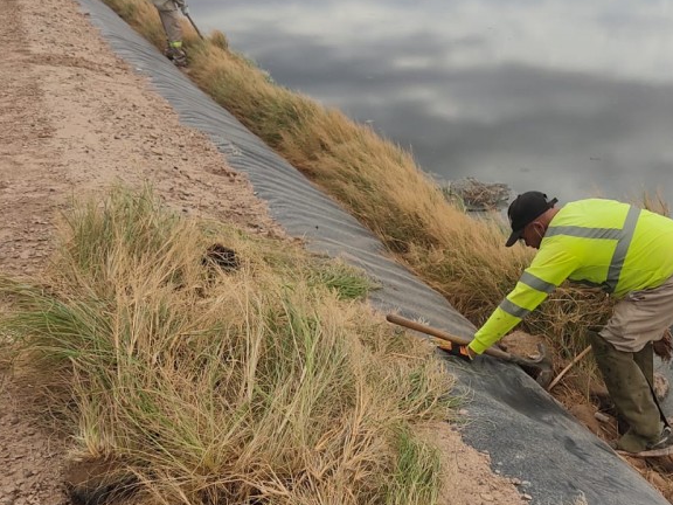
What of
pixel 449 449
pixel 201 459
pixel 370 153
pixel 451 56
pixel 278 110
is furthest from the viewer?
pixel 451 56

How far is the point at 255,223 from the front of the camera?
5403 millimetres

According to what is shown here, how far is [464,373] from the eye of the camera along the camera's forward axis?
3839mm

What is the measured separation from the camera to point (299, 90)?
12.4m

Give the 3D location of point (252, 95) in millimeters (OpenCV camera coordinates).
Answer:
(-1140, -2155, 10299)

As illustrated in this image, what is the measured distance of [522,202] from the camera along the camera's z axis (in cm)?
391

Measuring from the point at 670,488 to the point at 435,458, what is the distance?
2.18 meters

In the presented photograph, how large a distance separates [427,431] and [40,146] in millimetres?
4558

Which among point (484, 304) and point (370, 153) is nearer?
point (484, 304)

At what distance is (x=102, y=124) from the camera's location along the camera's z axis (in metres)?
7.10

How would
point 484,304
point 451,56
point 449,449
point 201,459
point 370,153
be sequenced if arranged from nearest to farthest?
point 201,459 < point 449,449 < point 484,304 < point 370,153 < point 451,56

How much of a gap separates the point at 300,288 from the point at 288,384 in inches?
34.5

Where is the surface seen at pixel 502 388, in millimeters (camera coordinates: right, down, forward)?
(873, 713, 3917)

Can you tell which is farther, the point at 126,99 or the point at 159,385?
the point at 126,99

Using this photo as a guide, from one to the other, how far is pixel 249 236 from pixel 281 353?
75.7 inches

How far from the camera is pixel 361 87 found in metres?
13.1

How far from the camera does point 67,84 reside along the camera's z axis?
841cm

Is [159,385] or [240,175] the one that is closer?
[159,385]

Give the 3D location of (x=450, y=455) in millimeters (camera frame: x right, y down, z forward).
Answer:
(469, 832, 3095)

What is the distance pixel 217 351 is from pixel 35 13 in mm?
10987

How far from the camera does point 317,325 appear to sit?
321 cm

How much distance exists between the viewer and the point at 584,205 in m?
3.94

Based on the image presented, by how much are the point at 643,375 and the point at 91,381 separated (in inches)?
122
